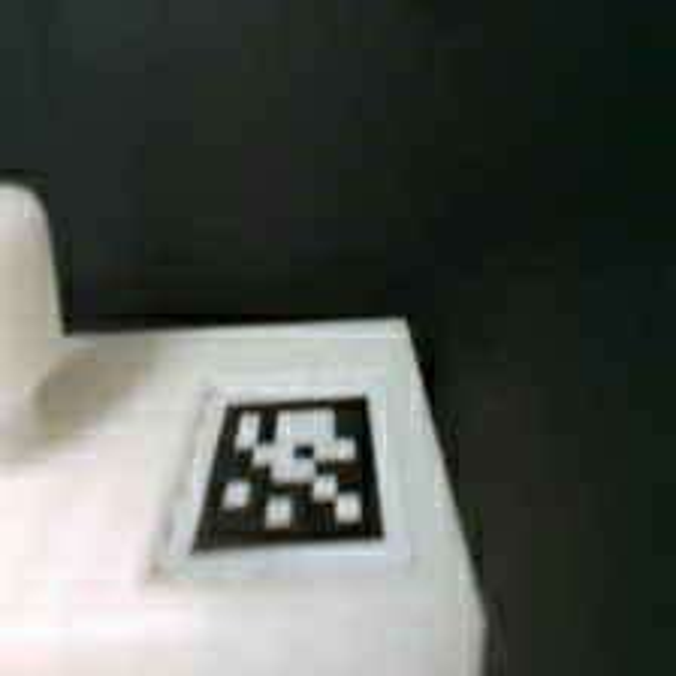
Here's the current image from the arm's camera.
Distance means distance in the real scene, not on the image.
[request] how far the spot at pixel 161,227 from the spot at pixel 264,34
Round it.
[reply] approximately 3 cm
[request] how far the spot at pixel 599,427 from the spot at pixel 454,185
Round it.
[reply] approximately 4 cm
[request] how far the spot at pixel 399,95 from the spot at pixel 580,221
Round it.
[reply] approximately 4 cm
